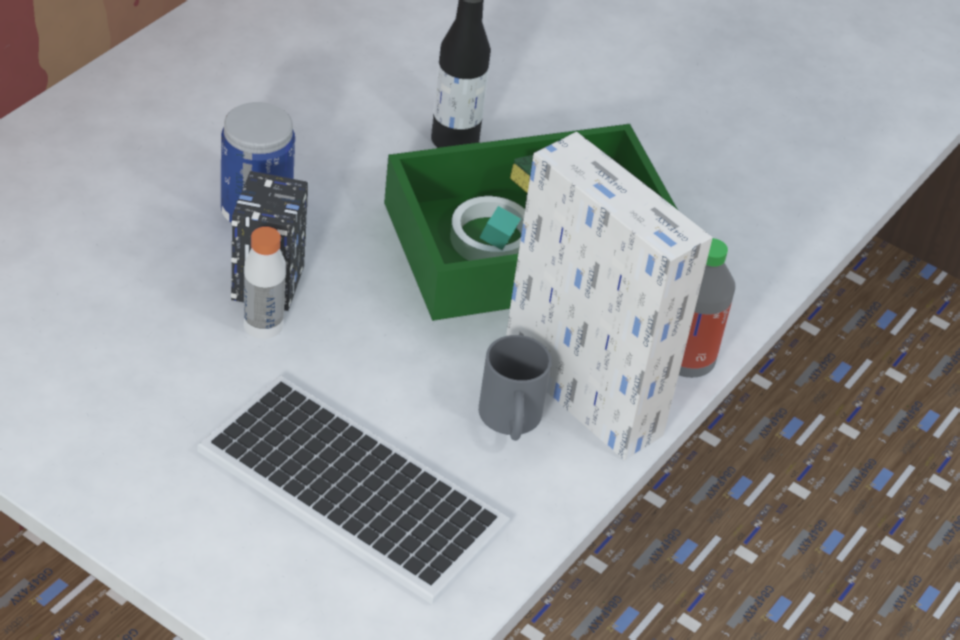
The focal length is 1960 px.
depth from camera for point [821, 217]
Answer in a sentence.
The range from the camera to point [821, 217] is 7.8 ft.
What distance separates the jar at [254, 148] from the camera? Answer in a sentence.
The jar at [254, 148] has a depth from the camera of 7.1 ft.
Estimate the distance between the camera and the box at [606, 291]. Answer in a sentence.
The distance from the camera to the box at [606, 291] is 6.4 ft.
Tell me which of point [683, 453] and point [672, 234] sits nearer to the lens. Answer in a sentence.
The nearer to the camera, of point [683, 453] and point [672, 234], is point [672, 234].
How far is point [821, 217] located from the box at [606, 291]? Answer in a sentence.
The actual distance between point [821, 217] and the box at [606, 291] is close to 1.7 ft.
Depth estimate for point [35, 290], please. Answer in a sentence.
Point [35, 290] has a depth from the camera of 7.0 ft.
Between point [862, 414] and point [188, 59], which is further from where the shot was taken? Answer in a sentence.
Seen from the camera, of point [188, 59] and point [862, 414] the further one is point [862, 414].
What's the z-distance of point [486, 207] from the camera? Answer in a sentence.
Along the camera's viewing axis, point [486, 207] is 7.5 ft out.
